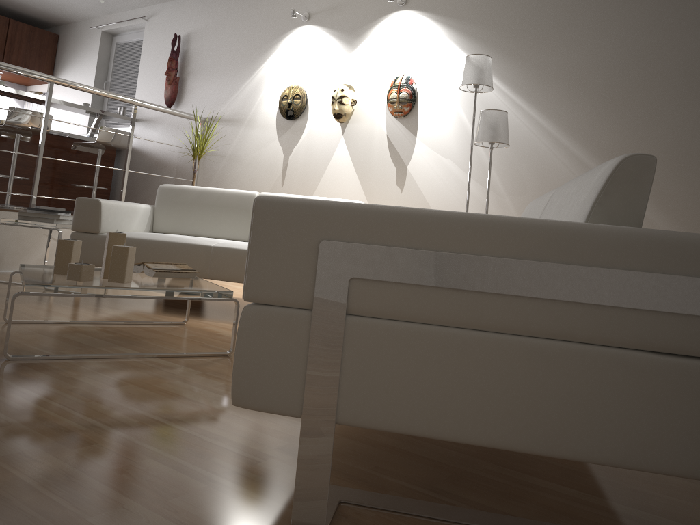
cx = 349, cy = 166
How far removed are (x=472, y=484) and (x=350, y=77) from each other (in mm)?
3870

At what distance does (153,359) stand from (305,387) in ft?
4.29

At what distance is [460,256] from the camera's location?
1.05 metres

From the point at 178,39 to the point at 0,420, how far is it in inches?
204

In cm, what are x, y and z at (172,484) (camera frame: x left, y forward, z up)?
(35, 118, -62)

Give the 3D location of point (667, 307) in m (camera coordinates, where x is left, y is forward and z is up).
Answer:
(-0.52, 0.98, -0.23)

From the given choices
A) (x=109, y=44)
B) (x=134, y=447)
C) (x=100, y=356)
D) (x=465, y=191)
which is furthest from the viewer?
(x=109, y=44)

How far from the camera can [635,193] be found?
117 centimetres

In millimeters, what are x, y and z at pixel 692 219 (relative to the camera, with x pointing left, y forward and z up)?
(-1927, 3372, -299)

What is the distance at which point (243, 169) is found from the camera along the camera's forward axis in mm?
5453

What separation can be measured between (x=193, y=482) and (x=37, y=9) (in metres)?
7.32

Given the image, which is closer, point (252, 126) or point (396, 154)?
point (396, 154)

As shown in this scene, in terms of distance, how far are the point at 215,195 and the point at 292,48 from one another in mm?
1799

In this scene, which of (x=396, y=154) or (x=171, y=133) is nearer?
(x=396, y=154)

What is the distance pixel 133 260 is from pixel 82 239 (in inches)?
54.1

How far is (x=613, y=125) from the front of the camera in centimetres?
368

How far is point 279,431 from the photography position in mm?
1539

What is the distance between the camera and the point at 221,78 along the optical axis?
5.80 meters

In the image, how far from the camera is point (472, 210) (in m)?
4.13

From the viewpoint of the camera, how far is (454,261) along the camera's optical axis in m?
1.05

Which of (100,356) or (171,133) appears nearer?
(100,356)

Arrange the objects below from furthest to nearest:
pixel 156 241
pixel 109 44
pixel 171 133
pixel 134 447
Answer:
1. pixel 109 44
2. pixel 171 133
3. pixel 156 241
4. pixel 134 447

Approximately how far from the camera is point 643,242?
1.01m
